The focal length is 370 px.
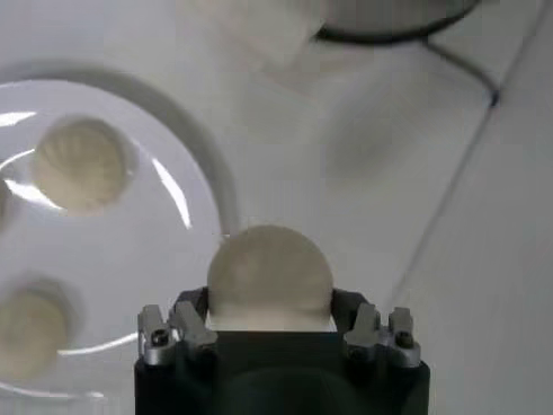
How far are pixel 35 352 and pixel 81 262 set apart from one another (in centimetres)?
11.9

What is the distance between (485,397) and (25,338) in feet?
2.180

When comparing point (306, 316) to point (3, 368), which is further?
point (3, 368)

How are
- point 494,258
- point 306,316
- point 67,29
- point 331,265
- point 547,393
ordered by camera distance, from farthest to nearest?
1. point 547,393
2. point 494,258
3. point 331,265
4. point 67,29
5. point 306,316

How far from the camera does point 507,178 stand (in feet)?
1.768

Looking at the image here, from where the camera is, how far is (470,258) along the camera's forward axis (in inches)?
21.51

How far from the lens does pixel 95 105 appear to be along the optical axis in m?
0.364

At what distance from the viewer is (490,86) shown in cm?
50.9

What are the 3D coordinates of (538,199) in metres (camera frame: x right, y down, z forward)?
(0.382, -0.012, 0.562)

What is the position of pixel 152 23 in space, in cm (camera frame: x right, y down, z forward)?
(-13.2, -19.6, 38.3)

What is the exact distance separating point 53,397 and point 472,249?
0.585 meters

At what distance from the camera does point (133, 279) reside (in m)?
0.421

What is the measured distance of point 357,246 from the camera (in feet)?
1.624

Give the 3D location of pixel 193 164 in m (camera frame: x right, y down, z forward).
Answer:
(-0.096, -0.050, 0.418)

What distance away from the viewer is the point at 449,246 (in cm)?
53.3

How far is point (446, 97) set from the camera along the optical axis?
494mm

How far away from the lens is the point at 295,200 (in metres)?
0.461

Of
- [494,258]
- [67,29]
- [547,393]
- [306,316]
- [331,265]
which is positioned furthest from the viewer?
[547,393]

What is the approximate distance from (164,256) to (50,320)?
0.149 m

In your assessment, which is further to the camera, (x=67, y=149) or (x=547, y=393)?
(x=547, y=393)

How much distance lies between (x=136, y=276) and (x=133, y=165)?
0.131m

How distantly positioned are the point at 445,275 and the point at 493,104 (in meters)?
0.242
